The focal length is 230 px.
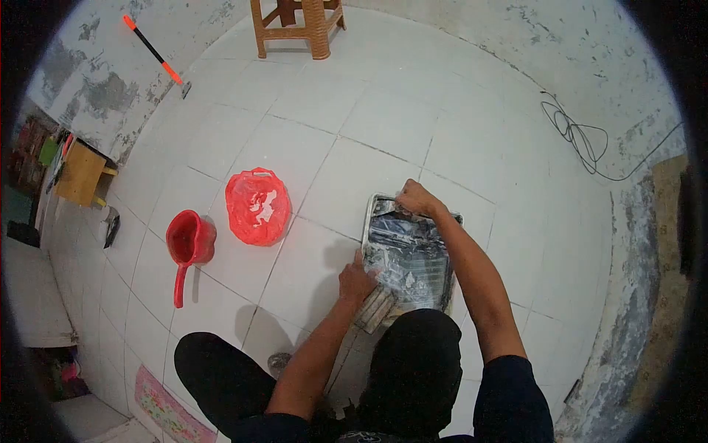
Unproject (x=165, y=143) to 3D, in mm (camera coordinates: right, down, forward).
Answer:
(-836, -356, 729)

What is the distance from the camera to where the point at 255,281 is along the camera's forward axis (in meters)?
0.624

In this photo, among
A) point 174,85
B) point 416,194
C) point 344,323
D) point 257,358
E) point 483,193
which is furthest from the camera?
point 174,85

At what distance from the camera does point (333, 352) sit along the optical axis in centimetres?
36.6

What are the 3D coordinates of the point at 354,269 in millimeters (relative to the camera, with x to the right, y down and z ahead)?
(13, 115, 552)

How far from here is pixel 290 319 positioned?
23.57 inches

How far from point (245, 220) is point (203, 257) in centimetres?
18.3

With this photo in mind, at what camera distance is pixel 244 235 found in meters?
0.575

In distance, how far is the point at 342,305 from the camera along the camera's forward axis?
47.8 cm

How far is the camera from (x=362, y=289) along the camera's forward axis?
1.716ft

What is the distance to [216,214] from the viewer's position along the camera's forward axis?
2.173 feet

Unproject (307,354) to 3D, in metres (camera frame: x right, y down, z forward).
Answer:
(-0.070, 0.222, 0.330)

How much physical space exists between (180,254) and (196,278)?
5.77 inches

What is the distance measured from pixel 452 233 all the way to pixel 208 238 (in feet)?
2.139

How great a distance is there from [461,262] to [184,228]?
68.2 cm

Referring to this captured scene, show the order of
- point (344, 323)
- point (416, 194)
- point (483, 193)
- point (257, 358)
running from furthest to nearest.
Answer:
point (483, 193) → point (257, 358) → point (416, 194) → point (344, 323)

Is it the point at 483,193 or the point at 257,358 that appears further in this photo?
the point at 483,193

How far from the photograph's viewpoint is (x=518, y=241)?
656 millimetres

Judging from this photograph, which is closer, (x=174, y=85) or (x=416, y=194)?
(x=416, y=194)

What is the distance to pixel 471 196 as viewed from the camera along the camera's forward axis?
2.273 ft

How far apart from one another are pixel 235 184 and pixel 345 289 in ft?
1.412

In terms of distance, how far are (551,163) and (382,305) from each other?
3.311 feet
